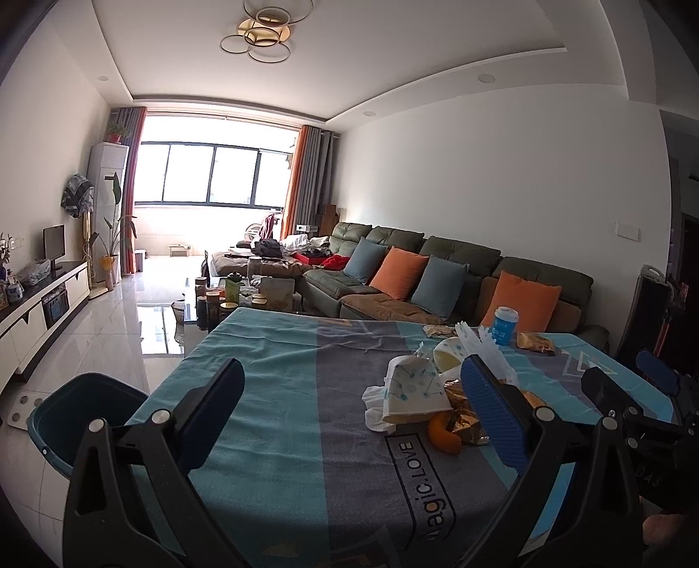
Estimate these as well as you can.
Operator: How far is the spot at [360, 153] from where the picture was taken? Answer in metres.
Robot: 3.493 metres
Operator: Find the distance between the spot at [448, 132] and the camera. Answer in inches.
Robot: 87.7 inches
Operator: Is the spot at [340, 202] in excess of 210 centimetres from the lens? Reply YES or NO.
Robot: YES
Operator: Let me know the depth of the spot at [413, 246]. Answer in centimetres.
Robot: 238.0 centimetres
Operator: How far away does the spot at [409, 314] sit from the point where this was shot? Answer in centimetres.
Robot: 170.4 centimetres
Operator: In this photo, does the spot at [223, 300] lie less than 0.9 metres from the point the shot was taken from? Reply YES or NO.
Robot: NO
